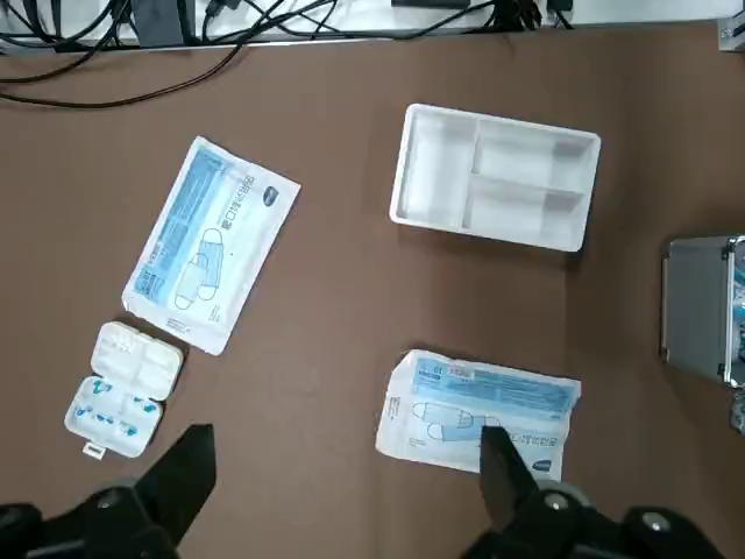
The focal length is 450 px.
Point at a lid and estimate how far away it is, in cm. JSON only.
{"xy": [141, 363], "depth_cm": 58.1}
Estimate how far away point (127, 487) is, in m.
0.10
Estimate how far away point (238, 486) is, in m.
0.60
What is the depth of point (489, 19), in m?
0.56
